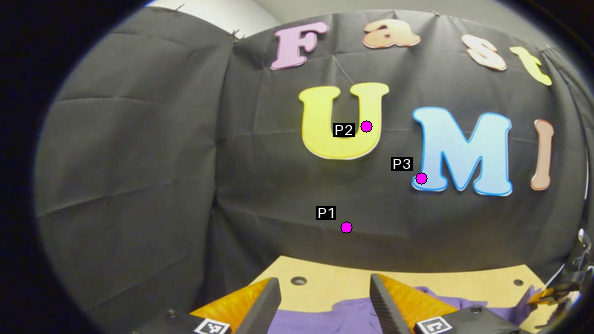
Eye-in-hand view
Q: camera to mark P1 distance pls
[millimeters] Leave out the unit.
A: 688
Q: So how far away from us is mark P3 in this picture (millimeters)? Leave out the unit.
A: 579
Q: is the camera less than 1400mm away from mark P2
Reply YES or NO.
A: YES
